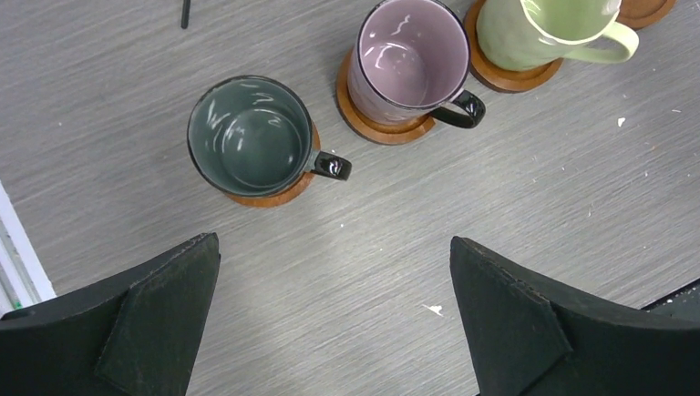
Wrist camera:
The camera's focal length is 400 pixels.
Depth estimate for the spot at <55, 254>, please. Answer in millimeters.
Around 355 millimeters
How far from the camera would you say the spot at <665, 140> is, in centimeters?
Around 42.8 centimeters
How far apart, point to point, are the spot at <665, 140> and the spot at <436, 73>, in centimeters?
Around 27.7 centimeters
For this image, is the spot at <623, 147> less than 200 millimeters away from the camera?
No
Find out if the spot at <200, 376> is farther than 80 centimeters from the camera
No
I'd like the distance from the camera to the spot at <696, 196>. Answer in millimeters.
Around 433 millimeters
